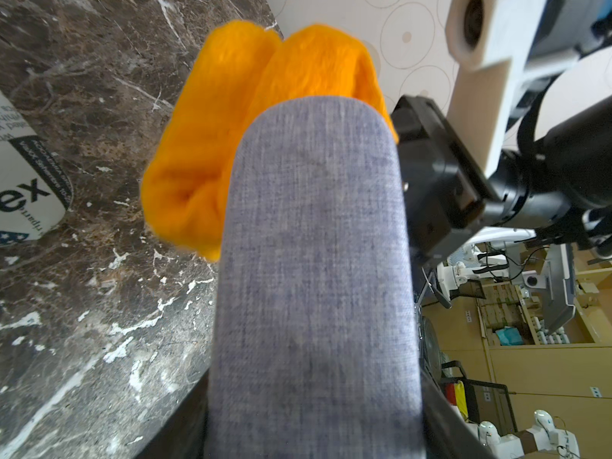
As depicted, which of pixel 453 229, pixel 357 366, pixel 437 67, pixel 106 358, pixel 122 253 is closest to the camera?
pixel 357 366

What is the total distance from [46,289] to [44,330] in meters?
0.023

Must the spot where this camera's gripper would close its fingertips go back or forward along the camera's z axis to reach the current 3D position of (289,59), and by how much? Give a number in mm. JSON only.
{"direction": "forward", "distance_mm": 20}

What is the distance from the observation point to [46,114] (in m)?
0.183

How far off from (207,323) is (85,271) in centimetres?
10.4

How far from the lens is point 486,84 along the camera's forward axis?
0.124 metres

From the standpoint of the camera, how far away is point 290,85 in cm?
11.1

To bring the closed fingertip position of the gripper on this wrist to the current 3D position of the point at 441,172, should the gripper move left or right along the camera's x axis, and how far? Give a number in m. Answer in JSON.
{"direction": "right", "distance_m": 0.072}

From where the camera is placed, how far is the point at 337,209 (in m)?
0.076

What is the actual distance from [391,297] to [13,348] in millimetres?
206

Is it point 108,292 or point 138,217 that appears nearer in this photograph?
point 108,292

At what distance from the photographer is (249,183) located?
0.278 ft

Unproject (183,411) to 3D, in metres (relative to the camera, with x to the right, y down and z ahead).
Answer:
(-0.034, 0.048, 0.073)

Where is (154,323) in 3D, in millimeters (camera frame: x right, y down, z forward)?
(-120, 70, 207)

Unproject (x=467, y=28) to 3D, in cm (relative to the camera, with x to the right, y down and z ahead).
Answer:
(7.2, -8.4, 11.2)

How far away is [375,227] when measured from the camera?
75mm

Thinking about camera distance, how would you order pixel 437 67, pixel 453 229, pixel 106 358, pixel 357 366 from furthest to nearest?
pixel 437 67 → pixel 106 358 → pixel 453 229 → pixel 357 366

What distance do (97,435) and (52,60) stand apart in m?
0.246

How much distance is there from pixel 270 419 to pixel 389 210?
6.2 cm

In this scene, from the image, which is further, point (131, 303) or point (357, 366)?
point (131, 303)

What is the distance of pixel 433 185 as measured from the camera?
0.479 feet

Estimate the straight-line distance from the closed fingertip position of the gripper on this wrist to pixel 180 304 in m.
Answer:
0.173

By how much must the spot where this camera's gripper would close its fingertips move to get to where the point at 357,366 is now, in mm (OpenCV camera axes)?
(11, -17, -29)

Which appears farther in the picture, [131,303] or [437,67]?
[437,67]

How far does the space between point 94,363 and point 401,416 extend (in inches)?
7.87

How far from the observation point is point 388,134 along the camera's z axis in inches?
3.46

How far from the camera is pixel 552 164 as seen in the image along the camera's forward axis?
0.166 m
